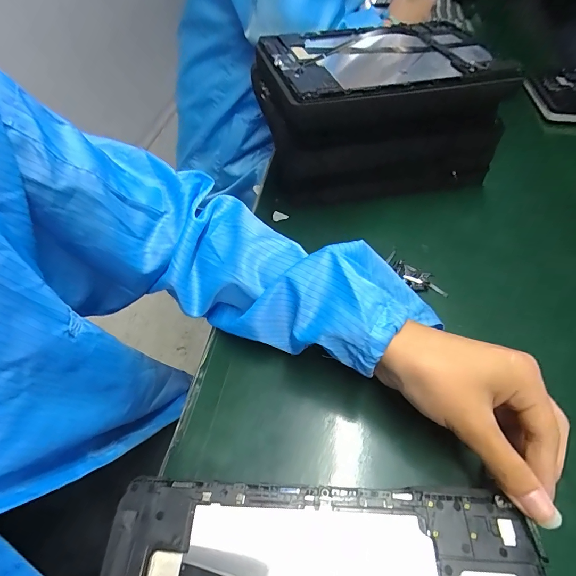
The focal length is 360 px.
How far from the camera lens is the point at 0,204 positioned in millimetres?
210

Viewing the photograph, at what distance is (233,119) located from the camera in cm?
71.1

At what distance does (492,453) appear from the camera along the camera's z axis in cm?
20.9

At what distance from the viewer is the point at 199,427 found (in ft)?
0.875

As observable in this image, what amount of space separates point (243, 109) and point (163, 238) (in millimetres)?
492

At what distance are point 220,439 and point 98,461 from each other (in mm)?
111

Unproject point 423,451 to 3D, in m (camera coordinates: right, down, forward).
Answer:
(0.107, 0.129, 0.281)

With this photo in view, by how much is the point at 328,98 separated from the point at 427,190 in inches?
7.39

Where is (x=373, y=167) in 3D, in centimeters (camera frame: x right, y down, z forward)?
(9.8, -13.7, 40.5)

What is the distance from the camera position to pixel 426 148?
0.387m

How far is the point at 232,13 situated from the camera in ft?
1.978

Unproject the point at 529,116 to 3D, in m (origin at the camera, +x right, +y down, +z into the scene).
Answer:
(0.376, -0.266, 0.554)

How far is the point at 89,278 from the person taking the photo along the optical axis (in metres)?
0.304

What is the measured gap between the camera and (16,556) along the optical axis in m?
0.229

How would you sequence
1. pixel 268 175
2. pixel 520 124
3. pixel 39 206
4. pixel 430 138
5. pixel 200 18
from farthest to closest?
pixel 200 18 > pixel 520 124 > pixel 268 175 > pixel 430 138 > pixel 39 206

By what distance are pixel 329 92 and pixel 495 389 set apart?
0.271 m

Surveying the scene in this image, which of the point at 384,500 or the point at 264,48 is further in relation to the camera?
the point at 264,48

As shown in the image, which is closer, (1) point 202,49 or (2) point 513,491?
(2) point 513,491

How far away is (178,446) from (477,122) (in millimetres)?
433

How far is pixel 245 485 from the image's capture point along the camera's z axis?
221 mm

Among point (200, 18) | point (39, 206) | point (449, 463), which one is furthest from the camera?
point (200, 18)

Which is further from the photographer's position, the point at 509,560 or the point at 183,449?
the point at 183,449

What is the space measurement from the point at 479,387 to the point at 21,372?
0.277 meters
